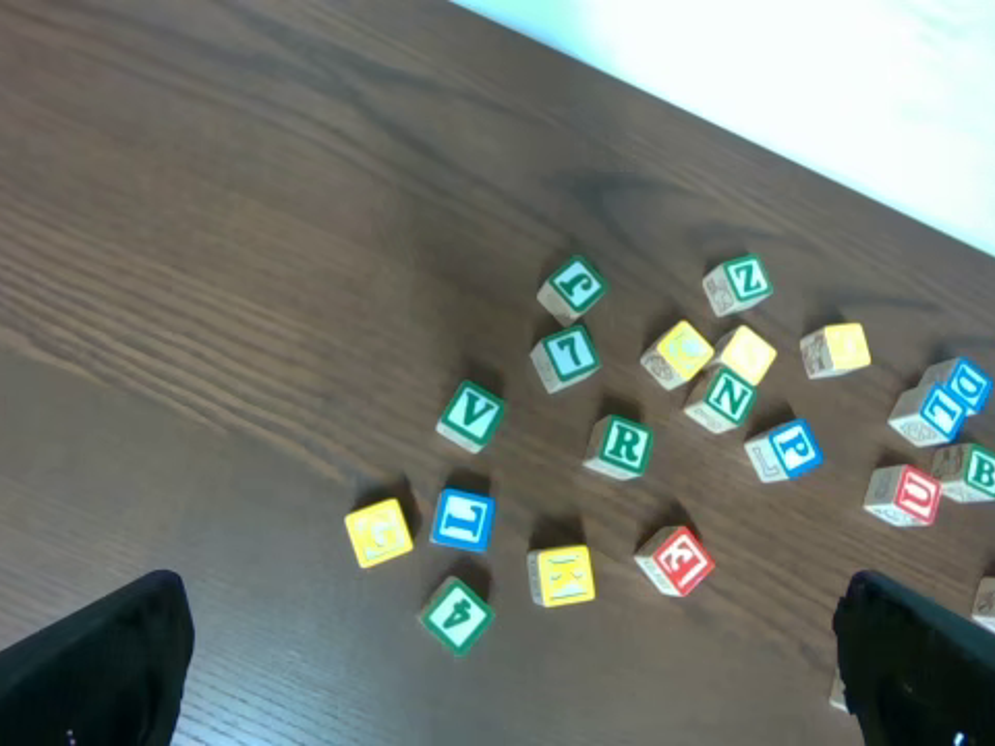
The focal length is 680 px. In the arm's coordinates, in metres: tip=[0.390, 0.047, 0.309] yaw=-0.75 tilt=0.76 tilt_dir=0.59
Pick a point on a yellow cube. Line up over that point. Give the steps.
Yellow cube: at (376, 525)
Spot straight below the gripper: (394, 575)
Error right in the image: about -0.013 m
Error up in the image: about 0.027 m
Image right, in the arm's axes = (cos(yaw), sin(yaw)) = (cos(-0.75), sin(-0.75)) = (0.732, -0.682)
Image up, in the arm's axes = (-sin(yaw), cos(yaw)) = (0.682, 0.732)
Move = error right * image right + error up * image up = -0.013 * (0.732, -0.682) + 0.027 * (0.682, 0.732) = (0.009, 0.029) m
New position = tip + move = (0.390, 0.047) + (0.009, 0.029) = (0.399, 0.076) m
Distance to move = sqrt(0.009^2 + 0.029^2) = 0.030 m
Lined up before the move (within 0.02 m)? 0.030 >= 0.02, so no
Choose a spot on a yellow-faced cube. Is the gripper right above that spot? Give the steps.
Yellow-faced cube: at (676, 355)
Spot straight below the gripper: (394, 575)
Error right in the image: about 0.168 m
Error up in the image: about 0.135 m
Image right, in the arm's axes = (cos(yaw), sin(yaw)) = (cos(-0.75), sin(-0.75)) = (0.732, -0.682)
Image up, in the arm's axes = (-sin(yaw), cos(yaw)) = (0.682, 0.732)
Move = error right * image right + error up * image up = 0.168 * (0.732, -0.682) + 0.135 * (0.682, 0.732) = (0.215, -0.016) m
New position = tip + move = (0.390, 0.047) + (0.215, -0.016) = (0.605, 0.031) m
Distance to move = sqrt(0.215^2 + (-0.016)^2) = 0.216 m
Lined up (within 0.02 m)? 0.216 >= 0.02, so no
